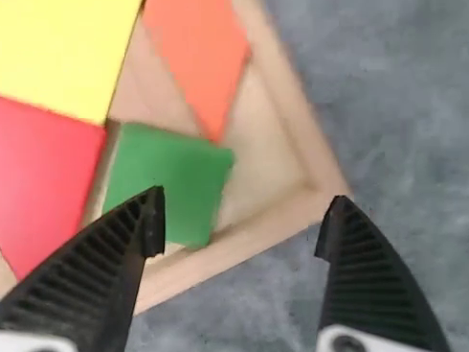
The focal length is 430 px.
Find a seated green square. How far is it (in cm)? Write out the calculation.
Pixel: (167, 176)
Edge pixels: (109, 167), (219, 202)
Size in the image = √((219 − 109)² + (202 − 167)²) = 115 px
Physical size ≈ 3.9 cm
Depth = focal length × physical size / size in the image = 430 × 3.9 / 115 = 14.6 cm
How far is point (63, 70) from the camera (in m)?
0.135
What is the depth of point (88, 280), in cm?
8.8
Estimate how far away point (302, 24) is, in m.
0.147
